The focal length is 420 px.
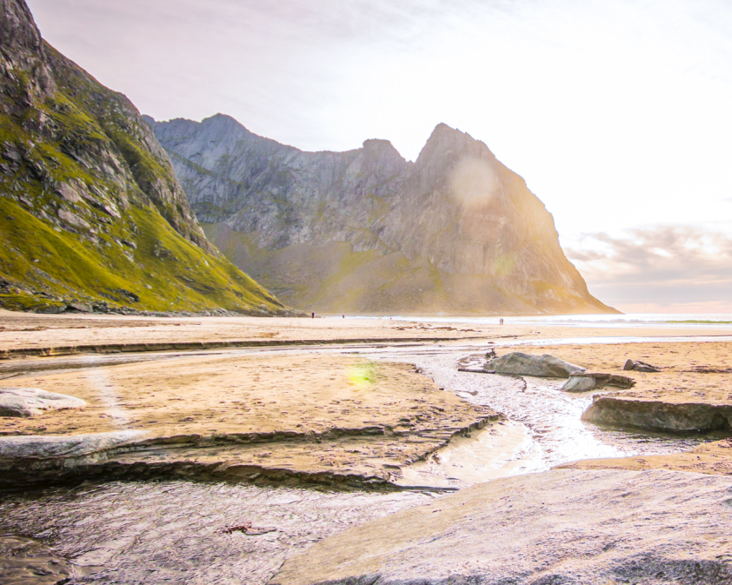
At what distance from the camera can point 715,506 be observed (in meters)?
3.38

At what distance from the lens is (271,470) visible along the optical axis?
25.4ft

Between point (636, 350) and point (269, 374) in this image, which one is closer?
point (269, 374)

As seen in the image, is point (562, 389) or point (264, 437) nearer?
point (264, 437)

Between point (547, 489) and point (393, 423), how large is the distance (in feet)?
19.7

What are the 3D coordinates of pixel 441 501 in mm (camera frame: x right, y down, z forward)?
(967, 2692, 5351)

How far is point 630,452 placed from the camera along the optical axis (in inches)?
351

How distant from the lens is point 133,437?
8999 millimetres

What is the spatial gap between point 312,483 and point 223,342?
29.6 meters

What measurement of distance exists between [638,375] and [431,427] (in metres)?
11.1

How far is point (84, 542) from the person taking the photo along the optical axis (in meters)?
5.74

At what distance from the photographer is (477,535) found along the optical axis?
3.76m

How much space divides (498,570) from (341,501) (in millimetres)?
4314

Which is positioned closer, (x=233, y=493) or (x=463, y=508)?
(x=463, y=508)

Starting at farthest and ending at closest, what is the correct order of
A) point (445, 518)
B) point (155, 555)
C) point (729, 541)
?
point (155, 555) > point (445, 518) > point (729, 541)

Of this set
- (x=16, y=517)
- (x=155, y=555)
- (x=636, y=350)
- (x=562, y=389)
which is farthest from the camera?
(x=636, y=350)

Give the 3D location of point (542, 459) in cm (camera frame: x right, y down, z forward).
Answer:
(371, 352, 872)

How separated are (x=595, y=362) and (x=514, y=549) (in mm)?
21433

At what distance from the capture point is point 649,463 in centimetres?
694

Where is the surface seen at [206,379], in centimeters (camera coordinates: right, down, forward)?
(-650, 360, 1740)

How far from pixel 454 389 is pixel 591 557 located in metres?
13.7

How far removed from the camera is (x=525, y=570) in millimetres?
2860

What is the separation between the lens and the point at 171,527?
611 centimetres
